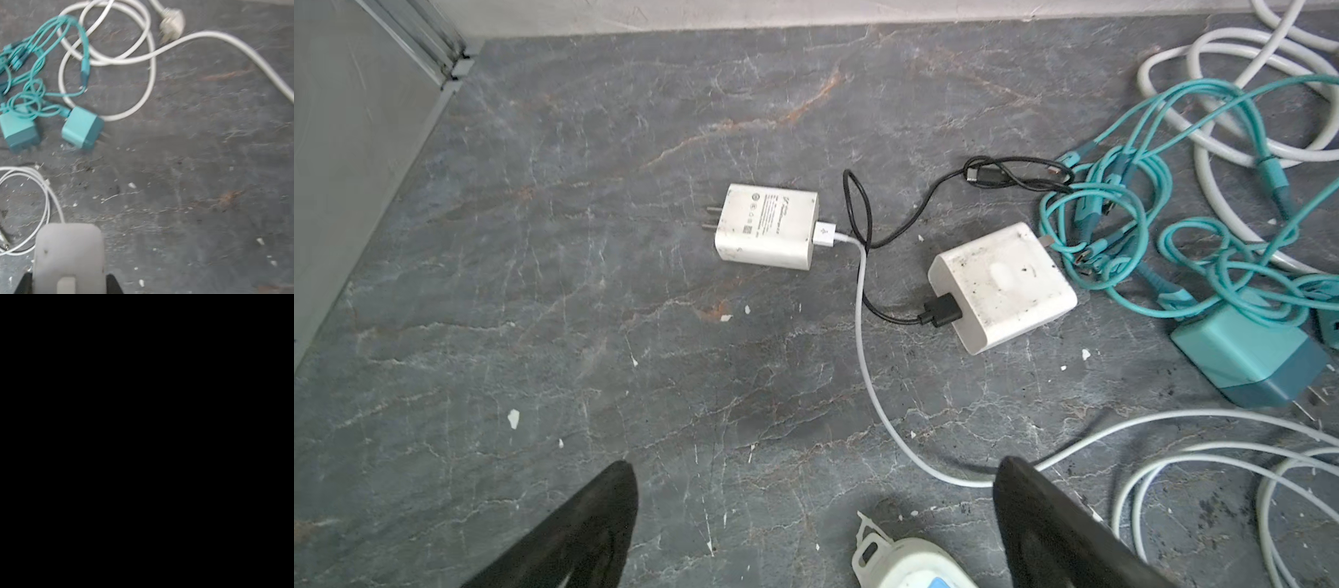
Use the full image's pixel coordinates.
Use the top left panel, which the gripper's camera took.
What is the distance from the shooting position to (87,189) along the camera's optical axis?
0.265m

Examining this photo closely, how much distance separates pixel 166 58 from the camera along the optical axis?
0.376 m

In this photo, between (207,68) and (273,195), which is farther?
(207,68)

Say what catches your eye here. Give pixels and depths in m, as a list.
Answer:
- white plug (68, 247): 0.080 m

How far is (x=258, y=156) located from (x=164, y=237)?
171mm

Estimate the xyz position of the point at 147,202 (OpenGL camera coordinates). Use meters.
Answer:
(-0.001, -0.066, -0.285)

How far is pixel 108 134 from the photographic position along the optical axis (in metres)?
0.300

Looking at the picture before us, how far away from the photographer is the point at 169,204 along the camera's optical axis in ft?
0.963

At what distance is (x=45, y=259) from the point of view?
7.5 centimetres

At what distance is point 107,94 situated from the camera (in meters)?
0.321

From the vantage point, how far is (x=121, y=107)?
1.055 feet

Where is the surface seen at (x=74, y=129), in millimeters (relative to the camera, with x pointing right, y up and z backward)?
(-90, 21, -258)

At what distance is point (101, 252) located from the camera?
8.3 centimetres

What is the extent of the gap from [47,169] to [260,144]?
11.52 inches

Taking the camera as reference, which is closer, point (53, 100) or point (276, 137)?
point (53, 100)

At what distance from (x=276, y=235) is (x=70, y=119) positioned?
283 mm

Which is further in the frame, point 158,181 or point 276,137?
point 276,137

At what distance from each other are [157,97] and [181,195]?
5.37 inches
